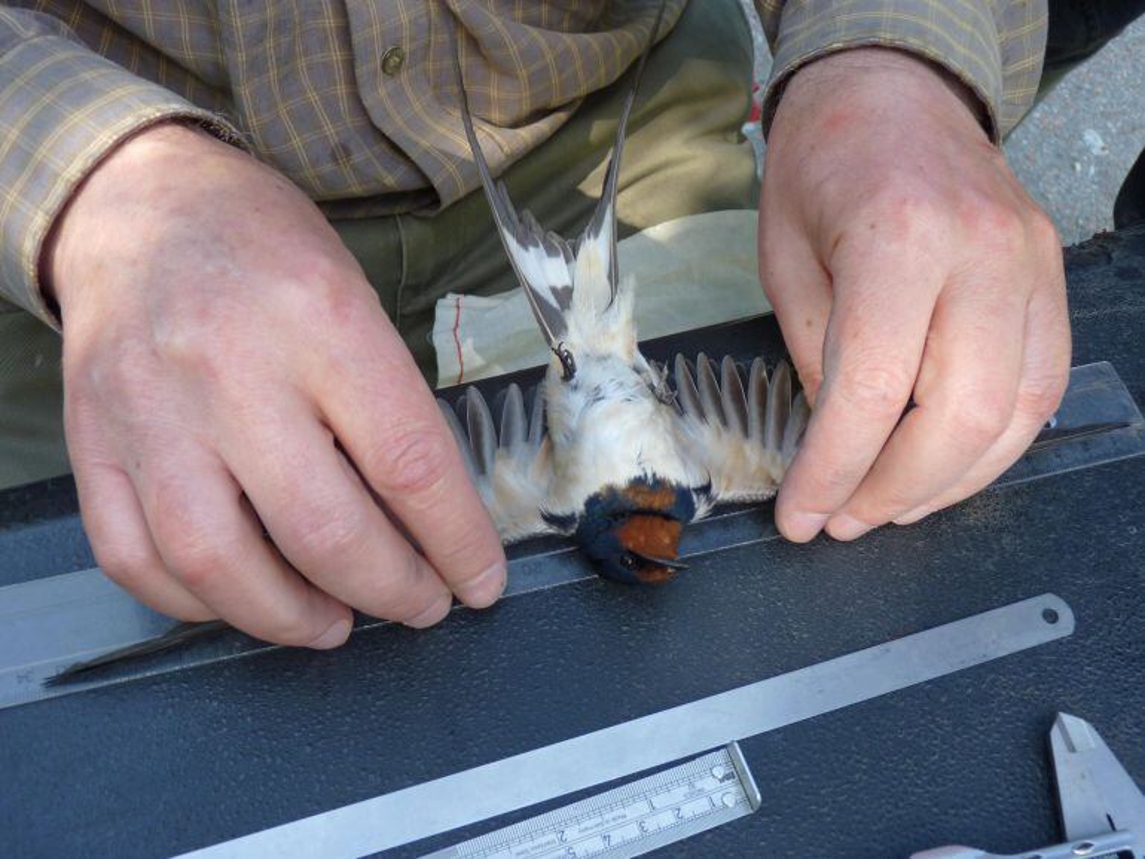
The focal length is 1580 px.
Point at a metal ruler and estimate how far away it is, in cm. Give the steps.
Position in the image: (656, 737)
Edges: (198, 856), (1072, 613)
Span in the image = sqrt((1072 - 198)^2 + (856 - 613)^2) = 907 px
Physical span: about 23.5 cm
Depth = focal length * physical span / span in the image = 1580 * 23.5 / 907 = 40.9 cm
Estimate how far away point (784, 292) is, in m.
0.45
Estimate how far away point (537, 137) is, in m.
0.55
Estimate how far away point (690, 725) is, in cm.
41.3
